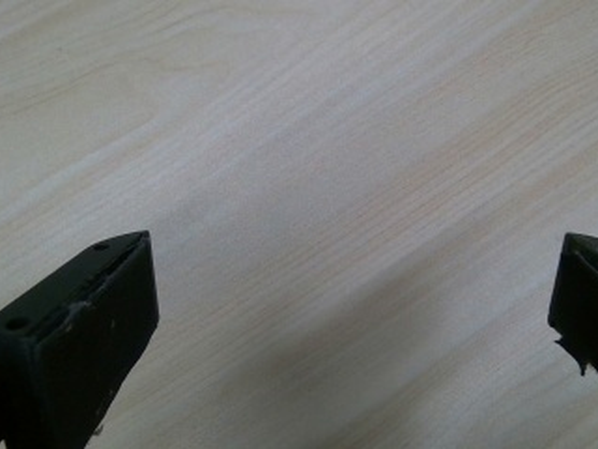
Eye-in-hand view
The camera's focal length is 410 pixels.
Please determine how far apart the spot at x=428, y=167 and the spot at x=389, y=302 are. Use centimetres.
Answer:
about 5.0cm
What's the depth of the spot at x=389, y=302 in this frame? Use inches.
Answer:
about 5.3in
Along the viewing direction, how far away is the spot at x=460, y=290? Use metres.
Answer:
about 0.134m
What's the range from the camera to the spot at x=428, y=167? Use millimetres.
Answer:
about 144mm
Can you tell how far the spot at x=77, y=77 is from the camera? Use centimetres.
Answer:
about 15.7cm
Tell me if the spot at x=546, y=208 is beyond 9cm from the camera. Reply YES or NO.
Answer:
YES
